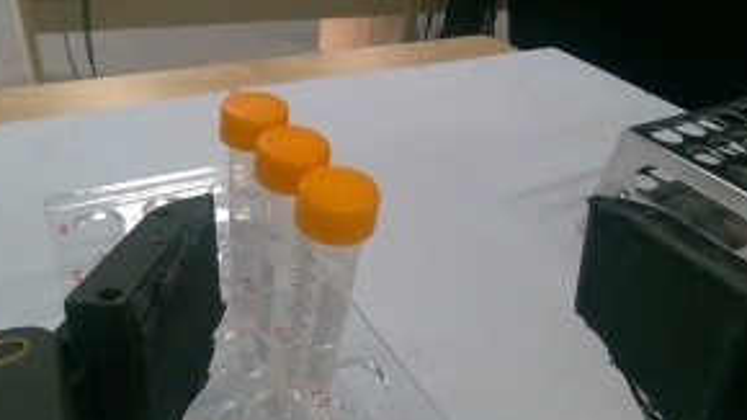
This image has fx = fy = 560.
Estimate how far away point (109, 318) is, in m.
0.067
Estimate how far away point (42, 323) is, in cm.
24.8
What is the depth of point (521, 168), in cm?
41.1
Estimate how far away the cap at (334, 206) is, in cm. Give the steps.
True span ≈ 2.0 cm
Opposite edges: (297, 206), (377, 206)
Span in pixels = 377 - 297 = 80 px
Distance = focal length × true span / span in pixels = 560 × 2.0 / 80 = 14.0 cm
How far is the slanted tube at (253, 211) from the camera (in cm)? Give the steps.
True span ≈ 7.2 cm
Opposite edges: (253, 91), (253, 323)
Span in pixels = 323 - 91 = 232 px
Distance = focal length × true span / span in pixels = 560 × 7.2 / 232 = 17.4 cm
